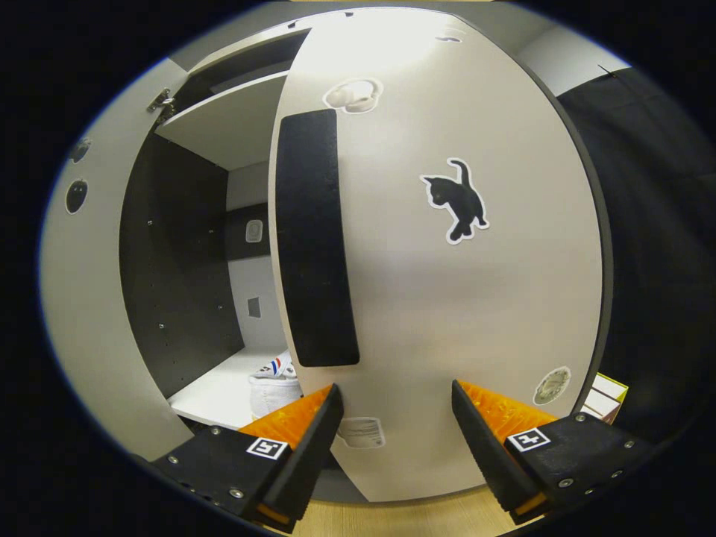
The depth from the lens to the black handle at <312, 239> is 13.1 cm.
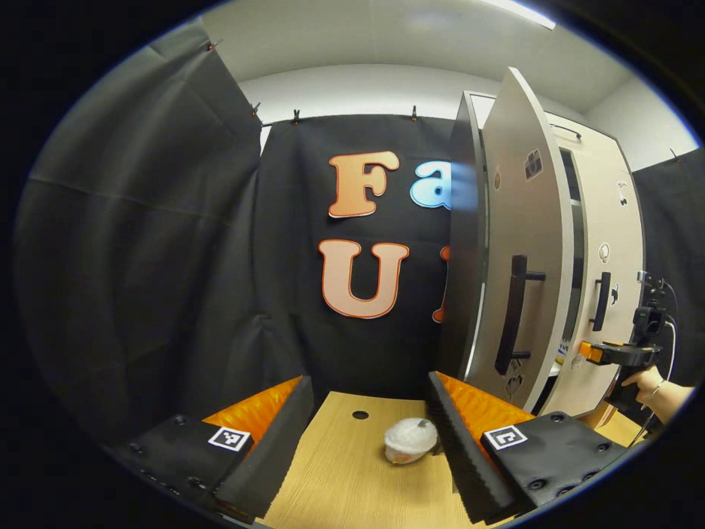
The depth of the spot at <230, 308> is 71.6 cm.
